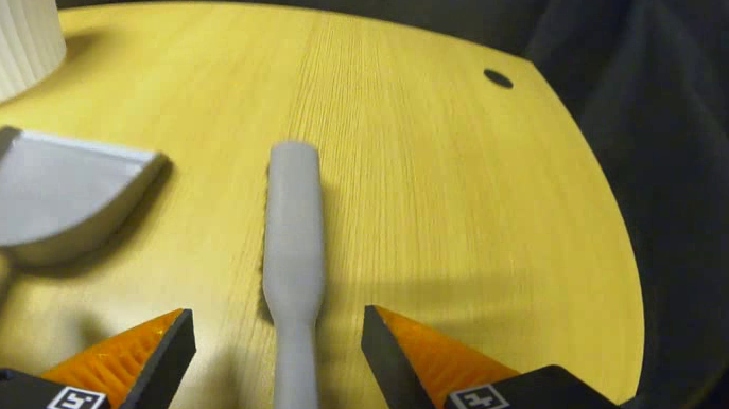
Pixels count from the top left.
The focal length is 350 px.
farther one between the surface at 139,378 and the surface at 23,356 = surface at 23,356
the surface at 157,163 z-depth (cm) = 21.2
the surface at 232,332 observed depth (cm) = 17.1
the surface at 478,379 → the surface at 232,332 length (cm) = 13.6
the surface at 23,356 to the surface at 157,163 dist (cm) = 18.1
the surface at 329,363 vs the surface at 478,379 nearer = surface at 478,379
